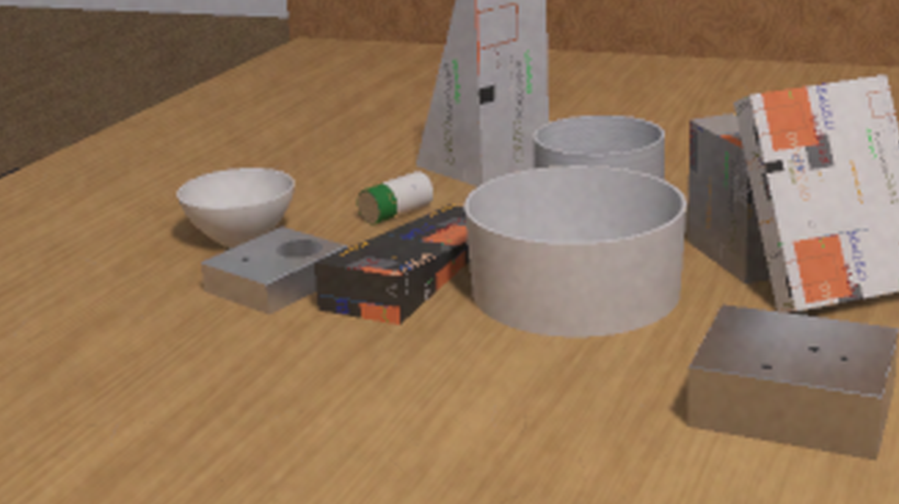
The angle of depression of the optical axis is 23°.
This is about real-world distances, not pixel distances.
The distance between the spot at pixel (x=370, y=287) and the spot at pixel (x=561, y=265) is 5 inches.
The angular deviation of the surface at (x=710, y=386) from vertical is 1°.
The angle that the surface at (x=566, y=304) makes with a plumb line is 3°.
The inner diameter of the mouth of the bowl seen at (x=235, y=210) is 3 inches.
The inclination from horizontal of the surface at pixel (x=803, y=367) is 0°.
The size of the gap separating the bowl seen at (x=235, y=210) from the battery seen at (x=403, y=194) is 2 inches.
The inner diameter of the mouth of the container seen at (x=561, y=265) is 5 inches.
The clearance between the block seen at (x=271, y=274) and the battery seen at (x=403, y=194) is 3 inches.
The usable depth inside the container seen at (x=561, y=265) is 2 inches.
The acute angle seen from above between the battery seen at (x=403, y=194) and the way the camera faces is 49°.
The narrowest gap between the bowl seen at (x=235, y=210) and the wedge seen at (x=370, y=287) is 3 inches.
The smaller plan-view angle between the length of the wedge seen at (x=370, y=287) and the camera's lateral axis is 65°.
